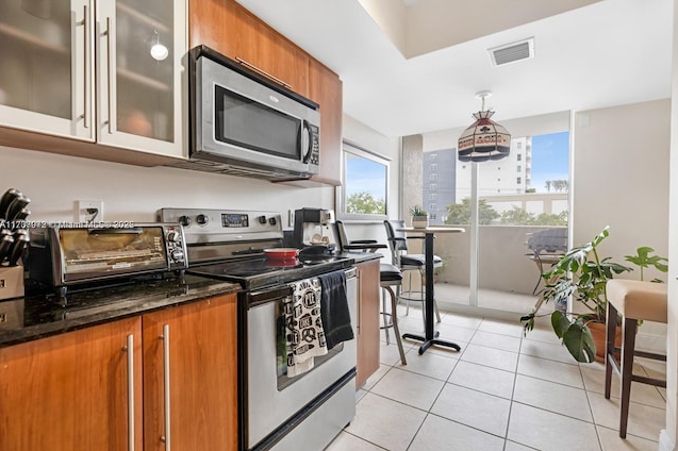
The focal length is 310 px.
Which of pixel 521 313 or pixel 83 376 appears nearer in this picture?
pixel 83 376

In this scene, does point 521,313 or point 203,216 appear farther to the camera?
point 521,313

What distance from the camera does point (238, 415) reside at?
47.4 inches

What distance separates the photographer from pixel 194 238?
1624 mm

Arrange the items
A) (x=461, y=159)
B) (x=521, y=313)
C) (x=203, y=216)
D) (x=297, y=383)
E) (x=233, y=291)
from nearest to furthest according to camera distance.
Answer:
(x=233, y=291) < (x=297, y=383) < (x=203, y=216) < (x=461, y=159) < (x=521, y=313)

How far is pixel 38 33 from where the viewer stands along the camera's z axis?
0.99m

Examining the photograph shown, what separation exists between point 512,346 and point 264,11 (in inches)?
129

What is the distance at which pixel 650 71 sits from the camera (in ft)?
7.60

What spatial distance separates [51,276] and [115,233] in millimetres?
228

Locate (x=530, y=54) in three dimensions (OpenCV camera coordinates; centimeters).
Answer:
(127, -113, 204)

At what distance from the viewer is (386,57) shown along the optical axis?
2121mm

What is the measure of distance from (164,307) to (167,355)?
152mm

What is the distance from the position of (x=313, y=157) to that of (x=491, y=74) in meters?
1.55

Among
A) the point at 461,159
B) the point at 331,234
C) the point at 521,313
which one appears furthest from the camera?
the point at 521,313

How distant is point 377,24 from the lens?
5.86ft

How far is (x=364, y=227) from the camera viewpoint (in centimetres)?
346

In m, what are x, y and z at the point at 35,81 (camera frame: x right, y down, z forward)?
(-0.96, -0.46, 0.98)

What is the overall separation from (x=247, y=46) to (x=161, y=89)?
562 millimetres

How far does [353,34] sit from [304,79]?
397 millimetres

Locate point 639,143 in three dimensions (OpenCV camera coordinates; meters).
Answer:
(2.82, -0.78, 2.90)

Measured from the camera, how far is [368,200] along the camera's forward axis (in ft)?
11.7

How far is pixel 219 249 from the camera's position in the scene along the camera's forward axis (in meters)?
1.76

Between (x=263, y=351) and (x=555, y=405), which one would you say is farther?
(x=555, y=405)
